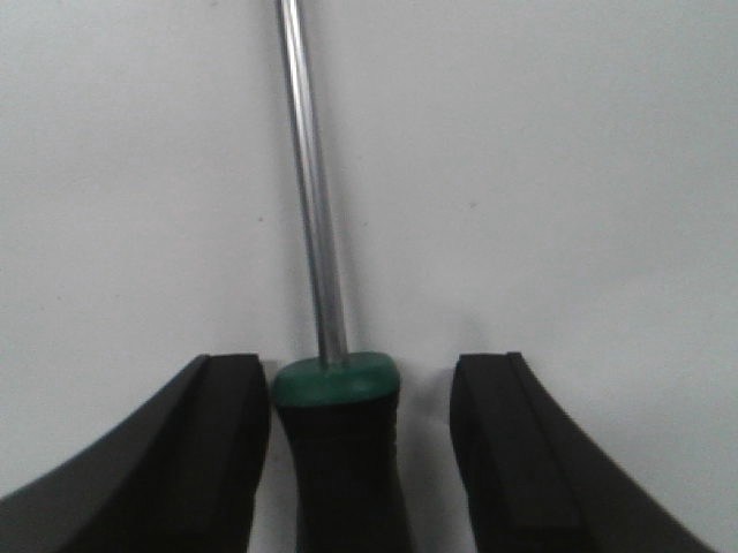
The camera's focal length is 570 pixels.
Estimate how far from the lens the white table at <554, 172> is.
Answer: approximately 127 mm
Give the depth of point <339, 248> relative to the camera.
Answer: approximately 127 mm
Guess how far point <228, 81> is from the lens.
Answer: approximately 124 mm
